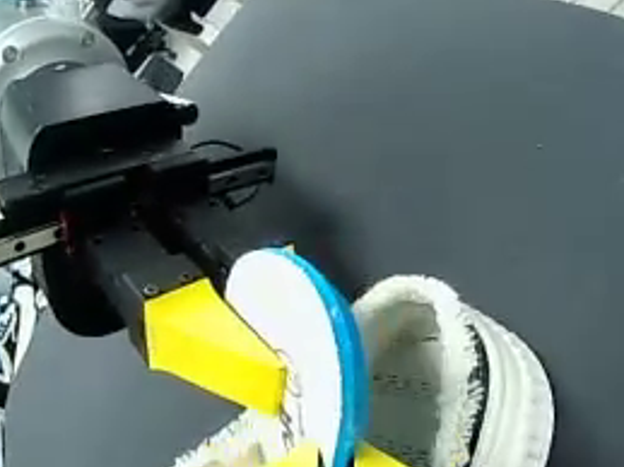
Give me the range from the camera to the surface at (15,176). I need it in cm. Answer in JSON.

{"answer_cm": 16.3}

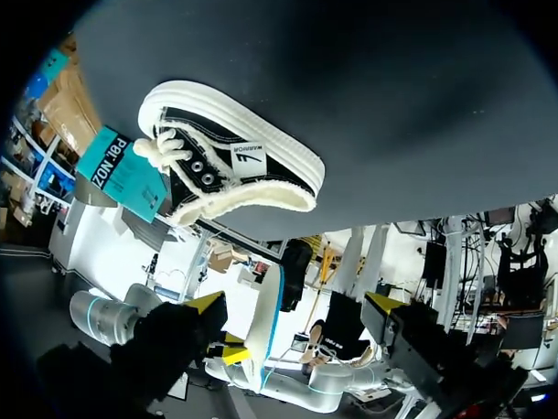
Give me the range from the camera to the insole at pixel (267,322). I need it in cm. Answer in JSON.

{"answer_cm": 18.8}

